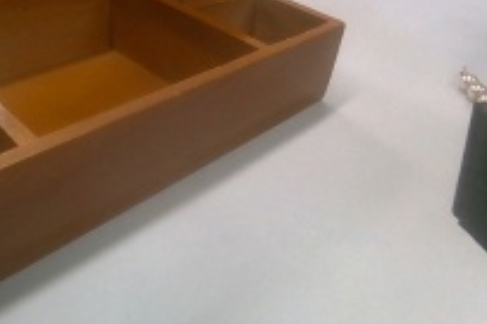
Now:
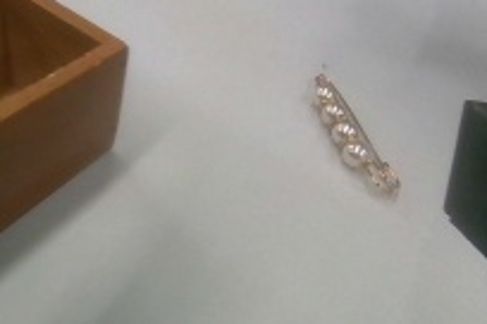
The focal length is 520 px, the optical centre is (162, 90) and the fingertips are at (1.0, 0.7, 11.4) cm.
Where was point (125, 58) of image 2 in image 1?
[342, 31]
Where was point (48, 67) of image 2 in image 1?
[284, 37]
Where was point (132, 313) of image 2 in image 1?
[344, 194]
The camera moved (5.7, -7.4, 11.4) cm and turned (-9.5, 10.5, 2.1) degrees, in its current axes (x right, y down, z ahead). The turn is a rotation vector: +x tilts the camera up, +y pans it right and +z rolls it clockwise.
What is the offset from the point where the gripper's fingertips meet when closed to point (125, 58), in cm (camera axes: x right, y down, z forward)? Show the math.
In image 1: (342, 31)
Lens distortion: small
Without the rotation = (342, 31) rotated by (9.5, -10.5, -2.1) degrees = (241, -59)
Shift in y = -59 - 58 = -117 px
Pixels from centre = -59 - 90 = -149 px
Depth = (focal length * move down - pixels from centre * move ahead) / shift = (520 * (-7.4) - (-149) * 11.4) / (-117) = (-3848 - (-1698.6)) / (-117) = -2149.4 / (-117) = 18.4 cm
Right of the camera = (x - centre x) * depth / focal length = (125 - 162) * 18.4 / 520 = -1.3 cm
Down from the camera = (y - centre y) * depth / focal length = (58 - 90) * 18.4 / 520 = -1.1 cm
From the fingertips = (right, down, depth) - fingertips = (-1.3, -1.1, 18.4) - (1.0, 0.7, 11.4) = (-2.3, -1.8, 7.0) cm
Is that point where the fingertips would close? no
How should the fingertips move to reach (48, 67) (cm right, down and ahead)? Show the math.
In image 1: (284, 37)
Lens distortion: small
Without the rotation = (284, 37) rotated by (9.5, -10.5, -2.1) degrees = (185, -53)
Shift in x = 185 - 48 = 137 px
Pixels from centre = 185 - 162 = 23 px
Depth = (focal length * move right - pixels from centre * move ahead) / shift = (520 * 5.7 - 23 * 11.4) / 137 = (2964 - 262.2) / 137 = 2701.8 / 137 = 19.7 cm
Right of the camera = (x - centre x) * depth / focal length = (48 - 162) * 19.7 / 520 = -4.3 cm
Down from the camera = (y - centre y) * depth / focal length = (67 - 90) * 19.7 / 520 = -0.9 cm
From the fingertips = (right, down, depth) - fingertips = (-4.3, -0.9, 19.7) - (1.0, 0.7, 11.4) = (-5.3, -1.6, 8.3) cm
Is that point where the fingertips would close? no
